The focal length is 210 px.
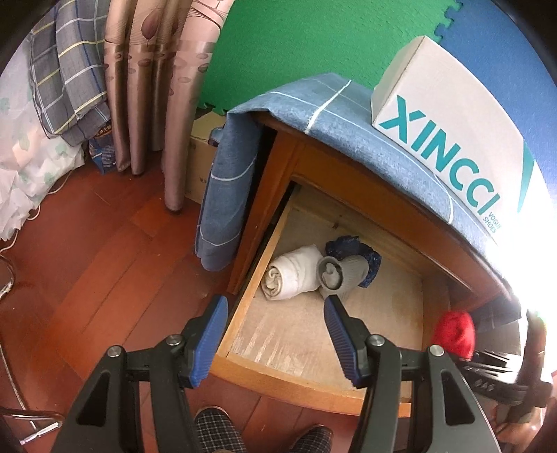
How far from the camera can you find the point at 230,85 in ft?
1.677

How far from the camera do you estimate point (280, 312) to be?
27.6 centimetres

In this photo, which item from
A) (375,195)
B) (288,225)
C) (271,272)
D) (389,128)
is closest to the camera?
(389,128)

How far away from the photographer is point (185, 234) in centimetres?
57.3

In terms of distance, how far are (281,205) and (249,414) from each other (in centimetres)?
46.0

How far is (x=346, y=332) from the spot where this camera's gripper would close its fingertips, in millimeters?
59

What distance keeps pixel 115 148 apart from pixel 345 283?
764mm

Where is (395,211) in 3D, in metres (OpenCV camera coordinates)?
(0.129, -0.030, 0.201)

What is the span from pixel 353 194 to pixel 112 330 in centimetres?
56.5

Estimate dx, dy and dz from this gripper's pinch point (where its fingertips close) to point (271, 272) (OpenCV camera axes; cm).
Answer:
(-0.4, 0.5, 12.6)

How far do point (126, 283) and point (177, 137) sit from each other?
37.8cm

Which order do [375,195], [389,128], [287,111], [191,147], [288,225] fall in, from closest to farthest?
1. [287,111]
2. [389,128]
3. [375,195]
4. [288,225]
5. [191,147]

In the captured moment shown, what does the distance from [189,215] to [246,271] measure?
0.309 metres

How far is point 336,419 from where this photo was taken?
404 mm

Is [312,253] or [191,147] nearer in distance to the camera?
[312,253]

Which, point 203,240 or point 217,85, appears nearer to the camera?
point 203,240

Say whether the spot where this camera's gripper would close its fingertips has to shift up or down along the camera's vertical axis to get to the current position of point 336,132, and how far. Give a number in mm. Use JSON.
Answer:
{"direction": "up", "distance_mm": 101}

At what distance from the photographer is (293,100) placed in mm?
125

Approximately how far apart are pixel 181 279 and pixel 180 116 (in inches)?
15.22

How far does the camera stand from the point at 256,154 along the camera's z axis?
214mm

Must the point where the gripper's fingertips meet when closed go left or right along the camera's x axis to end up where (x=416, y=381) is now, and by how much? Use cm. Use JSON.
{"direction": "right", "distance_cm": 5.5}

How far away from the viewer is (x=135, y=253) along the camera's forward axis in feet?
1.610

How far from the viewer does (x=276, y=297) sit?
0.259m

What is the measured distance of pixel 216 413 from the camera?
0.328 m

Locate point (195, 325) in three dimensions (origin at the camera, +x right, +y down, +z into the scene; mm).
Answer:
(-36, 38, 85)

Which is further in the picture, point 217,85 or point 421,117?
point 217,85

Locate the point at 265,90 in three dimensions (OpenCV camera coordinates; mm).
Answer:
(-27, -422, 500)
